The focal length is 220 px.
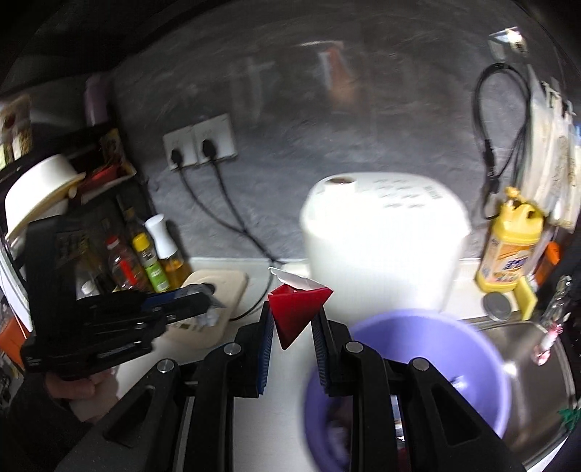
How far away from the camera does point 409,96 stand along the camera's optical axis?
27.3 cm

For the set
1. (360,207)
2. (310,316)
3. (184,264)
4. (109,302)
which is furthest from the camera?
(184,264)

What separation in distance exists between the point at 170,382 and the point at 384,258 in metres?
0.192

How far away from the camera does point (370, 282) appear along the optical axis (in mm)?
214

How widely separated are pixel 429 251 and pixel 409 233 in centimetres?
2.9

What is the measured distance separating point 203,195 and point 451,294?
0.600 meters

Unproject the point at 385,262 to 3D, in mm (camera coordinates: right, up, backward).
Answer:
(89, -13, -197)

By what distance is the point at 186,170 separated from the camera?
1.449ft

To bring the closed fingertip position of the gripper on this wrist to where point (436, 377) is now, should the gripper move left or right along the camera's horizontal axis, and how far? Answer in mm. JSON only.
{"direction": "right", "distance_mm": 46}

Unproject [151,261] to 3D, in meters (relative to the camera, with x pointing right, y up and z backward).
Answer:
(-0.352, -0.033, -0.486)

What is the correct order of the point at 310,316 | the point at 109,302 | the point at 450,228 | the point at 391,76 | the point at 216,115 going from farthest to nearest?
the point at 216,115 > the point at 391,76 > the point at 450,228 > the point at 109,302 > the point at 310,316

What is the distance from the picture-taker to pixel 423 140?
309 millimetres

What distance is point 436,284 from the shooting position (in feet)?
0.662

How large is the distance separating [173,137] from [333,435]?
0.584 m

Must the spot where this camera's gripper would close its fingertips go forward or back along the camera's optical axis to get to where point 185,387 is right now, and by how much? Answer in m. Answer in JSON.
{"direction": "back", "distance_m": 0.071}

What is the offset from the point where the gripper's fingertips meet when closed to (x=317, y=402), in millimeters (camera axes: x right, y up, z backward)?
(22, -93, -27)

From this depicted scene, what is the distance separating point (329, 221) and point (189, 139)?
0.368 m

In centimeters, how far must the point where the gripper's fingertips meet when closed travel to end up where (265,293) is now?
38.7

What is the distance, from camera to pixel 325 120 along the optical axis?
0.337m

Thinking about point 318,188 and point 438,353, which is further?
point 318,188

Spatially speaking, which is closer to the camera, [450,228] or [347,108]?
[450,228]

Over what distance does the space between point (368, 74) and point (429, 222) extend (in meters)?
0.280

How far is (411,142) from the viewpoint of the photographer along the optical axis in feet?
1.045

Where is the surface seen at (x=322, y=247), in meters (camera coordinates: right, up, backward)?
(0.032, 0.001, -0.219)

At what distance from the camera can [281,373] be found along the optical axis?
0.332m

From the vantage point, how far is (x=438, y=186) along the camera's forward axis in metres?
0.255
